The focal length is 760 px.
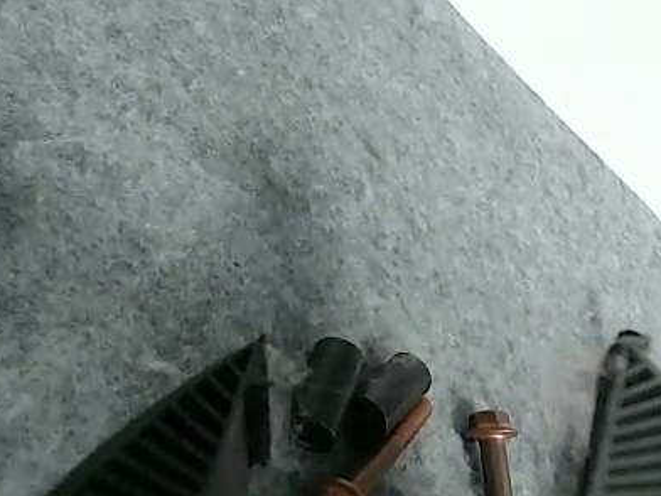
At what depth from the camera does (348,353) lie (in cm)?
24.4

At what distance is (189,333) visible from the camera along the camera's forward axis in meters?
0.219

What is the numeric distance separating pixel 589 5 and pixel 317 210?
0.254 metres

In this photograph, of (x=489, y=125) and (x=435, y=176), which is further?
(x=489, y=125)

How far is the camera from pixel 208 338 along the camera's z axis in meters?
0.223

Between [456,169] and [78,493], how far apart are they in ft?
1.001

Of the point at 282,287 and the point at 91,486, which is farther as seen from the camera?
the point at 282,287

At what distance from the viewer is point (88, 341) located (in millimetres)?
195

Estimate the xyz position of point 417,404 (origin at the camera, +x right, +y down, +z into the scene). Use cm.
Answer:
(3.0, 5.5, 26.6)

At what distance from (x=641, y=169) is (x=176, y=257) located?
1.310ft

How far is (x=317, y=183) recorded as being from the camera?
0.292 m

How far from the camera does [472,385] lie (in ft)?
1.008

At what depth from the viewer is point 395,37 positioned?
1.267 feet

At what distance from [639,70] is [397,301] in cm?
27.2

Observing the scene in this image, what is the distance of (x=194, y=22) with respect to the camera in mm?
282

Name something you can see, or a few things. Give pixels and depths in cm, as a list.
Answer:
- loose copper bolt (368, 474): 23.1 cm

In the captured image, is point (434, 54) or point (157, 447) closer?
point (157, 447)

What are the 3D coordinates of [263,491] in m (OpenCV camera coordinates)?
(-0.019, 0.069, 0.214)
